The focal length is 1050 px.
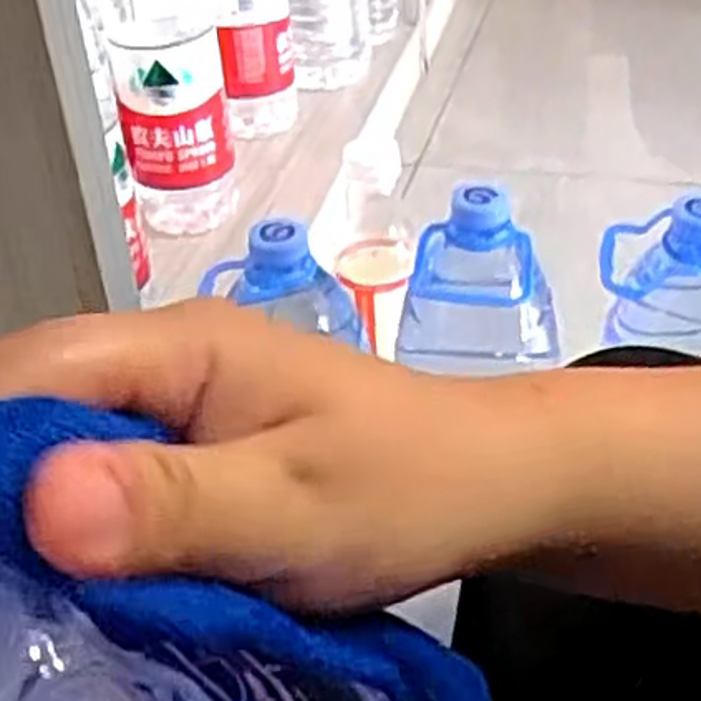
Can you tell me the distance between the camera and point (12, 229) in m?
0.533

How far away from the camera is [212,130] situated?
2.674ft

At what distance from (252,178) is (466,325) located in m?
0.381

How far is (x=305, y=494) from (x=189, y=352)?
3.6cm

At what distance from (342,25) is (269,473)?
91.2cm

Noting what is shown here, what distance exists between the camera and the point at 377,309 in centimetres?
74.2

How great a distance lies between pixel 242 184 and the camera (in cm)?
91.6

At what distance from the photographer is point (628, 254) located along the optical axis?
0.584 m

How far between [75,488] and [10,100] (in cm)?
35.8

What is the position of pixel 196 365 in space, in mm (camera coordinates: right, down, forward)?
(-30, 2, 205)

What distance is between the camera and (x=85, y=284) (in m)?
0.551

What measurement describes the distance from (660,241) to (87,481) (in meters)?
0.463

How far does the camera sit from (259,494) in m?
0.194

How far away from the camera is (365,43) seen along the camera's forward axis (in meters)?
1.079

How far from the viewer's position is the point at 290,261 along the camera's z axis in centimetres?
54.9

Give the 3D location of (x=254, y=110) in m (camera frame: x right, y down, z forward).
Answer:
(-0.095, -0.237, 1.012)

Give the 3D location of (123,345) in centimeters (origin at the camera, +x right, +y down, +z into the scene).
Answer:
(-4.3, -0.1, 20.2)

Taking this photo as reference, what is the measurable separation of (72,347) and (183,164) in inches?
25.50
